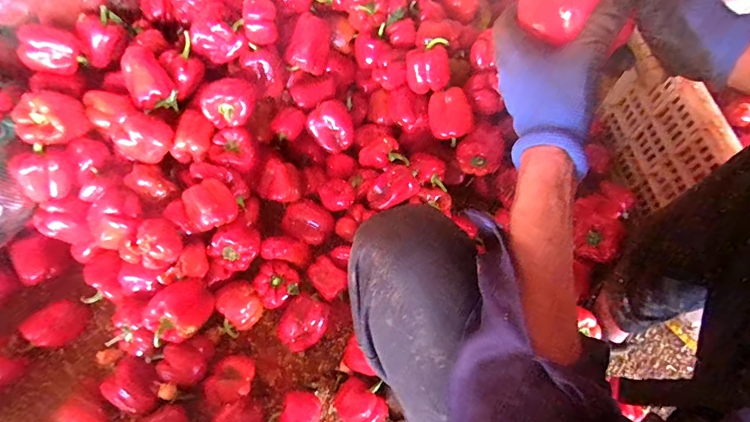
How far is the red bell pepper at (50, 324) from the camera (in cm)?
72.1
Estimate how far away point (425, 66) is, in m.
0.751
